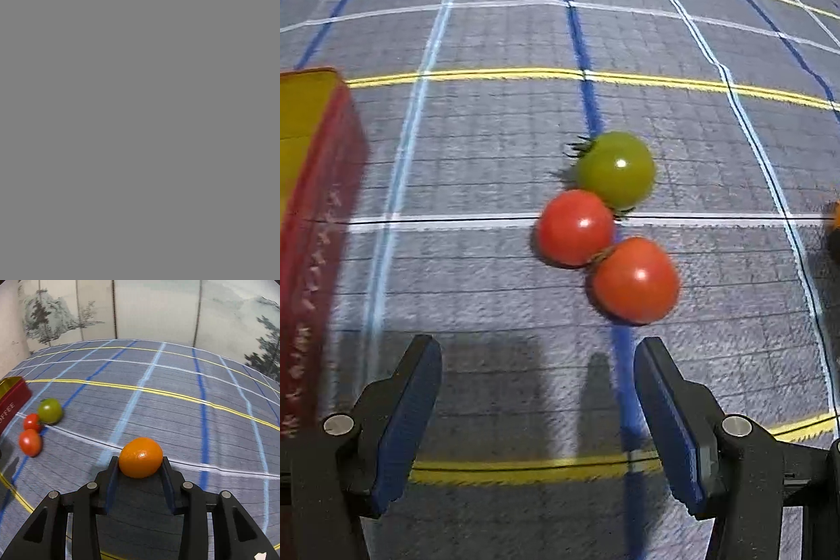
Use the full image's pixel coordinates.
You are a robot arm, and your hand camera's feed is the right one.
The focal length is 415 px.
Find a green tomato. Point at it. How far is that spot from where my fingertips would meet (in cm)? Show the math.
Where the fingertips would meet: pixel (534, 343), depth ~ 13.1 cm
Green tomato: pixel (616, 171), depth ~ 17.0 cm
Ahead = object depth - fingertip depth = 17.0 - 13.1 = 3.9 cm
Right of the fingertips ~ 3.5 cm
Down from the fingertips ~ -6.2 cm
Distance = sqrt(ahead**2 + right**2 + down**2) = sqrt(3.9**2 + 3.5**2 + (-6.2)**2) = 8.1 cm
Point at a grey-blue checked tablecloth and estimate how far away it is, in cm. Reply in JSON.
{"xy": [669, 36], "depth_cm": 28.9}
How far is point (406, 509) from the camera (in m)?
0.121
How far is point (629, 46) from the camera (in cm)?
27.5
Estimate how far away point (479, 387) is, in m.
0.149
